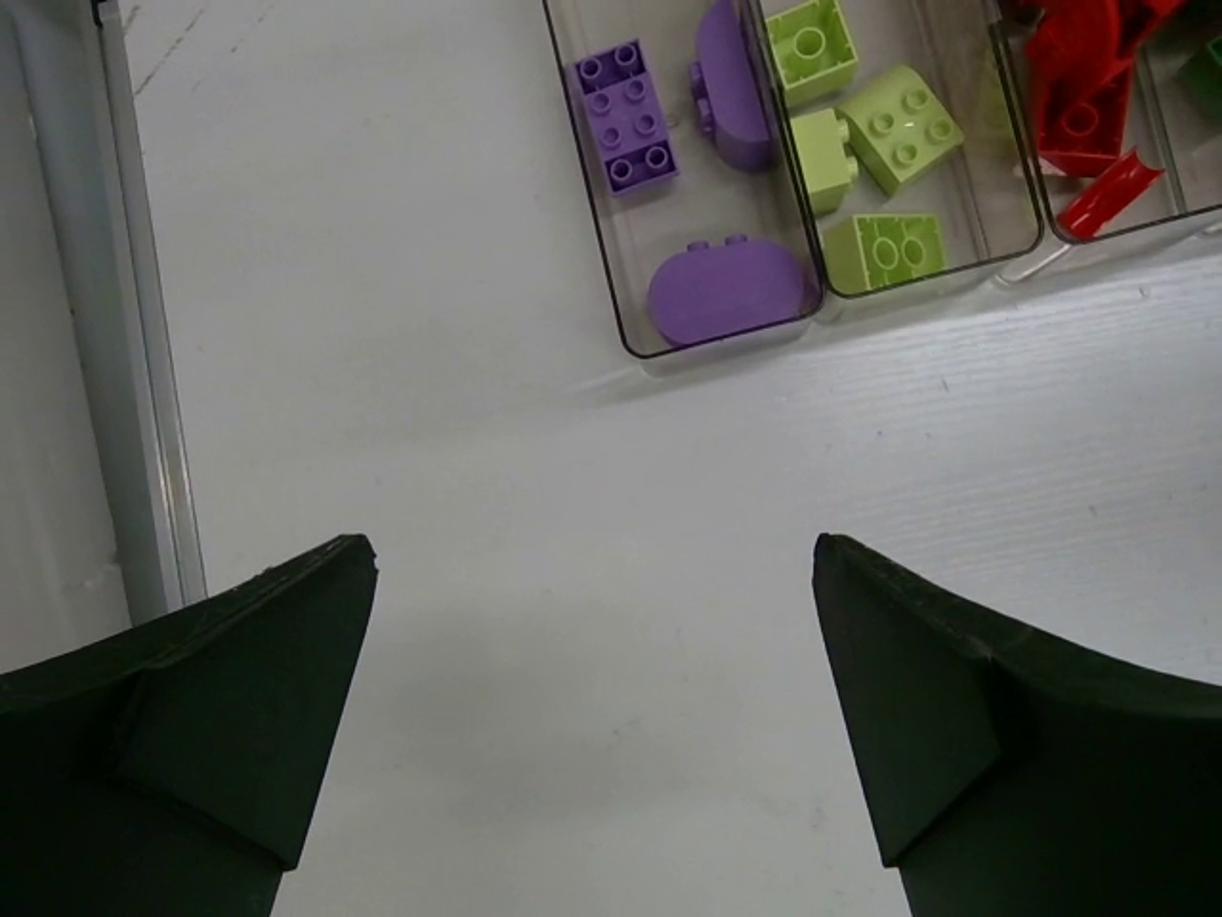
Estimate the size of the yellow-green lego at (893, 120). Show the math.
Actual size ≈ 4.3 cm
Edge pixels: (868, 86), (927, 168)
Apparent size = sqrt((927 - 868)^2 + (168 - 86)^2) = 101 px
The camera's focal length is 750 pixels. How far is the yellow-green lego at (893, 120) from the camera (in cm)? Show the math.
Depth = focal length * actual size / apparent size = 750 * 4.3 / 101 = 31.9 cm
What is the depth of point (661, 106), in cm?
34.1
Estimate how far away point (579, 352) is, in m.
0.347
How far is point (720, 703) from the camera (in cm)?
33.6
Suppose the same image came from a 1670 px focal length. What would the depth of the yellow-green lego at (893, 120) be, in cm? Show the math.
Depth = focal length * actual size / apparent size = 1670 * 4.3 / 101 = 71.1 cm
